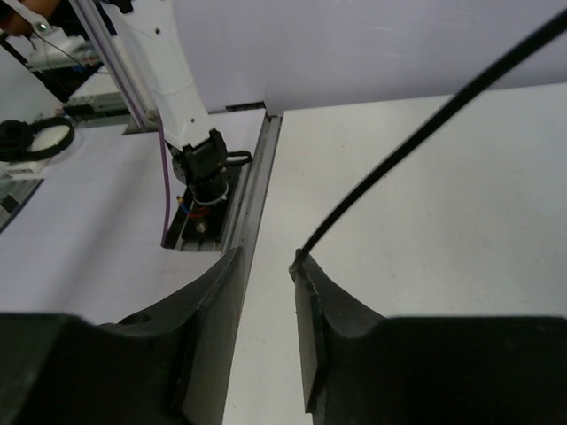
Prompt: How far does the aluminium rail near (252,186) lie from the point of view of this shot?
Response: ~658 millimetres.

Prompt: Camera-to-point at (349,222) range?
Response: ~547 millimetres.

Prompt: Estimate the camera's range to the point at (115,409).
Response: ~40 millimetres.

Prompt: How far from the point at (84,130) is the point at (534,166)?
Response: ~1038 millimetres.

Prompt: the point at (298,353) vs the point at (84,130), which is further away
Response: The point at (84,130).

